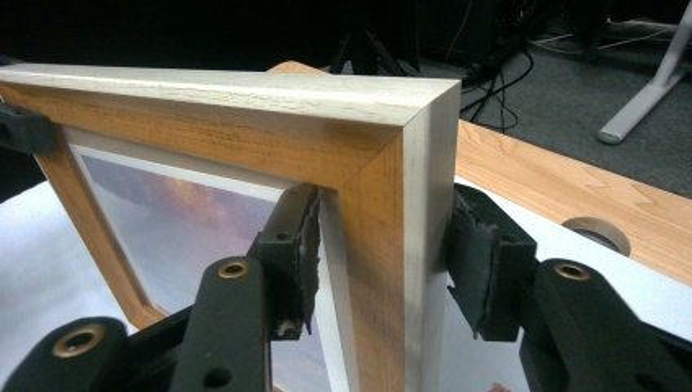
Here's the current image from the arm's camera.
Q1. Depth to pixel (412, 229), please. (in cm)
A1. 8.0cm

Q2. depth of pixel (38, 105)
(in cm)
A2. 19.5cm

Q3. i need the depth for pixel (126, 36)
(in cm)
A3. 88.9cm

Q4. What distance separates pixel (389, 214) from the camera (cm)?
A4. 8.2cm

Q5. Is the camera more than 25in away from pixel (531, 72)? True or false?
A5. True

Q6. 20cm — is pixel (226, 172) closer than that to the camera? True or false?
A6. True

